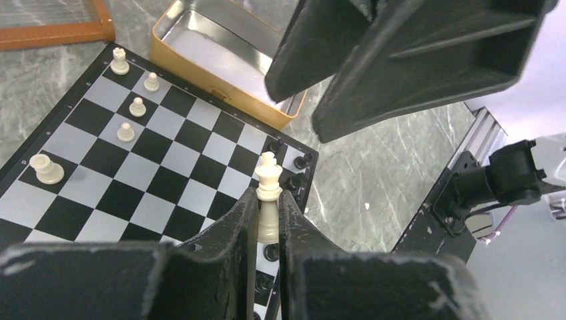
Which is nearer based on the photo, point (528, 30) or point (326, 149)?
point (528, 30)

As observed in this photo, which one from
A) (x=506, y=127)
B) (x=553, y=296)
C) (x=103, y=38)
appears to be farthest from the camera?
(x=506, y=127)

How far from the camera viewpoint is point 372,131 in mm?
485

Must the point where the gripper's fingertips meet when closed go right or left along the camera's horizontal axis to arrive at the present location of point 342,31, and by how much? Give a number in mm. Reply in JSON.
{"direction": "right", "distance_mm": 34}

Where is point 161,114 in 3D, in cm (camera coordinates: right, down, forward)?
(-13.3, -5.2, 31.7)

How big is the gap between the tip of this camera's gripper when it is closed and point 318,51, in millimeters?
74

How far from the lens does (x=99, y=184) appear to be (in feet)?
0.879

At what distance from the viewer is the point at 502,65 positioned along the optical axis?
0.351 ft

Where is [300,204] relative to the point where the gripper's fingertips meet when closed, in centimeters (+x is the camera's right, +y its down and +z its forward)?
(2.8, 3.6, 21.2)

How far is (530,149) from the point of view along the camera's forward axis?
41.0 centimetres

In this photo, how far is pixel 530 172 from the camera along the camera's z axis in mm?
404

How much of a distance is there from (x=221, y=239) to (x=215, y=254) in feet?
0.041

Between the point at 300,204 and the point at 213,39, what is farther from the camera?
the point at 213,39

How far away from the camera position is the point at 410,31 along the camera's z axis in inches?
3.70

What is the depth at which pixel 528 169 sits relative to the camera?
40.7 cm

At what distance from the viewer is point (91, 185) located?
0.265 m

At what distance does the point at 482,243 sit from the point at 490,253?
0.086ft

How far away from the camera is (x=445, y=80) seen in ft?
0.369

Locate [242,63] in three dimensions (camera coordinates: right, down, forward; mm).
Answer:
(-56, -139, 406)

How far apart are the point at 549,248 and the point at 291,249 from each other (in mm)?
799

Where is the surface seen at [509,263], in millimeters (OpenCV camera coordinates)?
(425, 190, 532)

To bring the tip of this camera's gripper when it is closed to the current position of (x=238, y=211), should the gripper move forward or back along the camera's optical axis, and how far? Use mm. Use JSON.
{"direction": "back", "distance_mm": 38}

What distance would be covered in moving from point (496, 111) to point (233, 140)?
67.4cm

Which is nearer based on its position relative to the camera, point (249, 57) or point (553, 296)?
point (249, 57)

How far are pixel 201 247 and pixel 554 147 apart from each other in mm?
497

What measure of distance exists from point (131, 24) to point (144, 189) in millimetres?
216

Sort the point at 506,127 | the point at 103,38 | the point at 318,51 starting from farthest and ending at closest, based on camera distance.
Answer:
the point at 506,127
the point at 103,38
the point at 318,51
